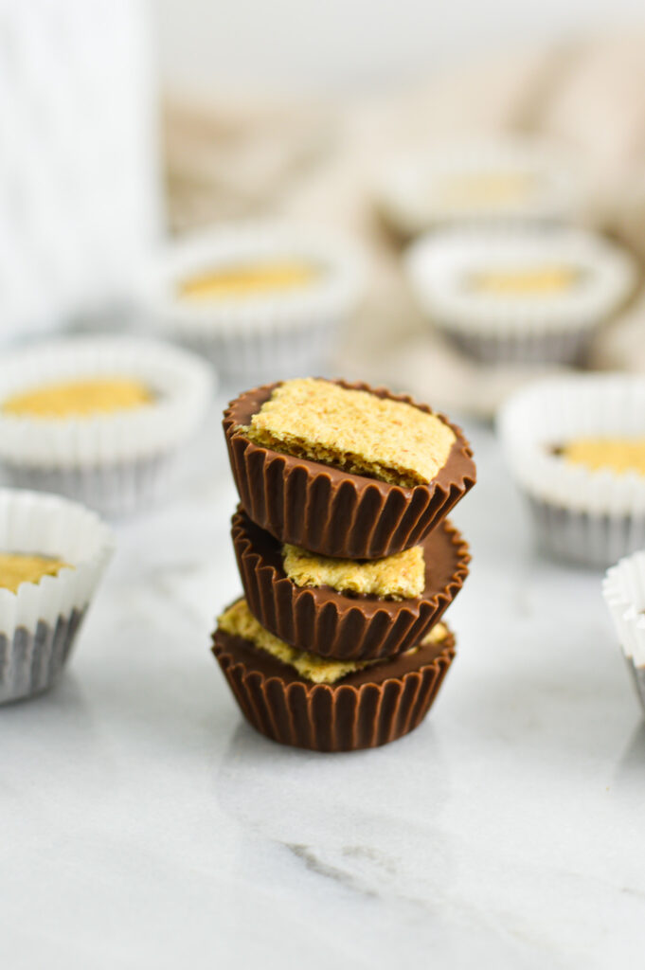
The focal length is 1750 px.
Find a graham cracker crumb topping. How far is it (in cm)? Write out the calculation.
Location: (352, 432)
Edges: (259, 410), (449, 453)
Size in pixels = √((449 - 259)² + (453 - 410)²) = 195 px
Actual size ≈ 3.7 cm
Distance = focal length · actual size / size in pixels = 1750 · 3.7 / 195 = 33.2 cm
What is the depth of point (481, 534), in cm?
45.6
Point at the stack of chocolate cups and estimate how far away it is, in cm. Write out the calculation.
Location: (329, 617)
Edges: (337, 381), (347, 748)
Size in pixels = √((347 - 337)² + (748 - 381)²) = 367 px
Actual size ≈ 7.1 cm
Distance = focal length · actual size / size in pixels = 1750 · 7.1 / 367 = 33.9 cm
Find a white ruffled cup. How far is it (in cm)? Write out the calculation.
Location: (520, 313)
Edges: (411, 285), (627, 296)
Size in pixels = √((627 - 411)² + (296 - 285)²) = 216 px
Actual size ≈ 6.8 cm
Distance = focal length · actual size / size in pixels = 1750 · 6.8 / 216 = 55.1 cm
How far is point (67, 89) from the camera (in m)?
0.533
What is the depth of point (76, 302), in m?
0.561
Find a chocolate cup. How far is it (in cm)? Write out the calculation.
Location: (339, 493)
Edges: (231, 468), (446, 512)
Size in pixels = √((446 - 231)² + (512 - 468)²) = 219 px
Actual size ≈ 4.1 cm
Distance = focal length · actual size / size in pixels = 1750 · 4.1 / 219 = 32.8 cm
